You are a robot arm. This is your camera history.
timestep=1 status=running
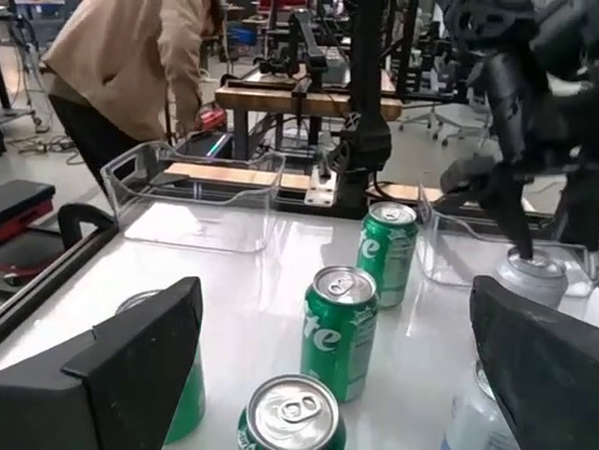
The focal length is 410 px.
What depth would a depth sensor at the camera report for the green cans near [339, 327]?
33.3 cm
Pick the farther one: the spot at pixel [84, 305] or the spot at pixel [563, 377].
the spot at pixel [84, 305]
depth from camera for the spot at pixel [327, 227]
70.5 cm
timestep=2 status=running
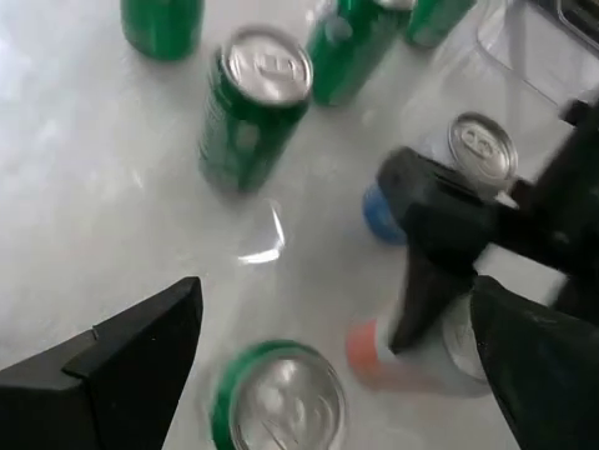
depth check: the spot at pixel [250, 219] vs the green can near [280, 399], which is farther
the spot at pixel [250, 219]
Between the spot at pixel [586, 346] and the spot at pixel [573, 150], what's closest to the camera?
the spot at pixel [586, 346]
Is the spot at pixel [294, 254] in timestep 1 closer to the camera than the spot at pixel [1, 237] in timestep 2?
no
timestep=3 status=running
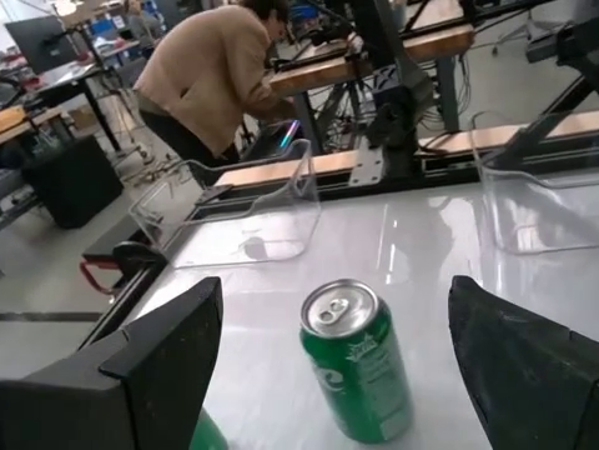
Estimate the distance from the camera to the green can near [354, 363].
25.7 cm
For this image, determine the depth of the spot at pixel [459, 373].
34.7 cm
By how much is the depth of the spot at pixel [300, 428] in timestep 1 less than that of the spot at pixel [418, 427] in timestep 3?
9.0 cm
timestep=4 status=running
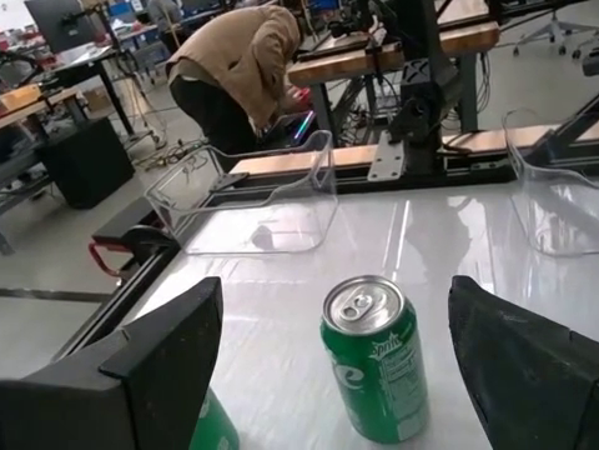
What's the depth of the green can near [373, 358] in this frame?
24.9 cm
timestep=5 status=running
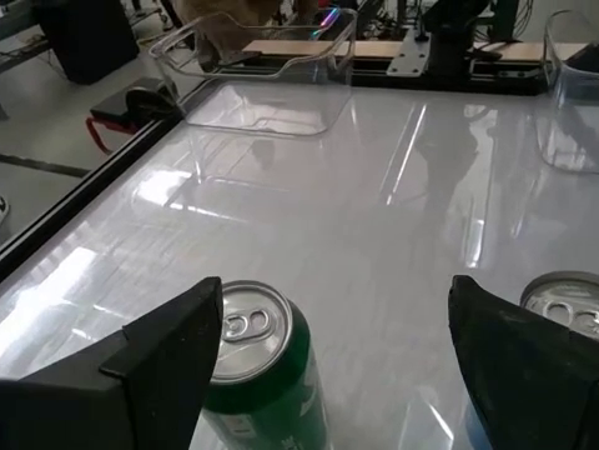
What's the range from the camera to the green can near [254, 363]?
17.2 cm
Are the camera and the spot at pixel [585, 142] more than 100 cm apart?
no
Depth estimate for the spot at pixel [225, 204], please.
46.2 cm
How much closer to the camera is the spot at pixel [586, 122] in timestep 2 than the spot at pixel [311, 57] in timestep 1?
158.7 cm
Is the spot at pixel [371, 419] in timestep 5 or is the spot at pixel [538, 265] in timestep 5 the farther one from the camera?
the spot at pixel [538, 265] in timestep 5
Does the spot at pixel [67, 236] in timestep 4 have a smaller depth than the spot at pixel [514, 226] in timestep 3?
no
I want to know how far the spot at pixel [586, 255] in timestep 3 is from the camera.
41.3 cm
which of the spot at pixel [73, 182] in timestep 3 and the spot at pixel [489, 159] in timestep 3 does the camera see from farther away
the spot at pixel [73, 182] in timestep 3
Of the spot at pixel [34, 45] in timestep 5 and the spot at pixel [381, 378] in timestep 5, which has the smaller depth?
the spot at pixel [381, 378] in timestep 5
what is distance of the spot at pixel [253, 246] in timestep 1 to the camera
63.6 cm
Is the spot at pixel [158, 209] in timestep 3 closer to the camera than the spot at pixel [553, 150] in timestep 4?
no
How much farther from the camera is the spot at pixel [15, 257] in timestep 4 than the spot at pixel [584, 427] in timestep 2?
315.8 cm
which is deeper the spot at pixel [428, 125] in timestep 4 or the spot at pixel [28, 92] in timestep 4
the spot at pixel [28, 92] in timestep 4
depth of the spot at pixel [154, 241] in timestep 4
64.6 cm
